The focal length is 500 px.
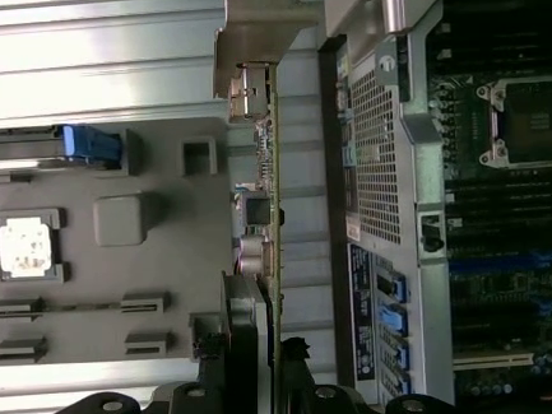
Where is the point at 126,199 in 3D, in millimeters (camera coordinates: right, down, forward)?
(-87, -4, 285)

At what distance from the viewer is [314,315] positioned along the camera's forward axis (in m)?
0.449

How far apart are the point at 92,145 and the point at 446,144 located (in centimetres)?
28.7

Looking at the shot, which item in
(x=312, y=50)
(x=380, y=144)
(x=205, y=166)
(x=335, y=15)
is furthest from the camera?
(x=312, y=50)

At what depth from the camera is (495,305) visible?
447mm

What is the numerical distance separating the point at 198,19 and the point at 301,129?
129mm

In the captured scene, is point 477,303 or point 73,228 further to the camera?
point 477,303

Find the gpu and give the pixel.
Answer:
[263, 187]

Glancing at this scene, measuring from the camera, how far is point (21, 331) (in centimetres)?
41.5

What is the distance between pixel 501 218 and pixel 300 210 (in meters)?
0.168

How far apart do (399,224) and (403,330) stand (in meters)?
0.063

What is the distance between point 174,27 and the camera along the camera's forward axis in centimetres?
42.3

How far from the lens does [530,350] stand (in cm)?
44.6

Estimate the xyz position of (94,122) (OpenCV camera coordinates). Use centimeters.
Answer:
(-15.6, -7.3, 41.9)

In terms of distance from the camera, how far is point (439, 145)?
27.9 centimetres

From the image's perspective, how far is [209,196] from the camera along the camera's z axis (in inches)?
16.96

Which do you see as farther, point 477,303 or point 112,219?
point 477,303

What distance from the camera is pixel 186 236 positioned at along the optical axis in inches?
16.95
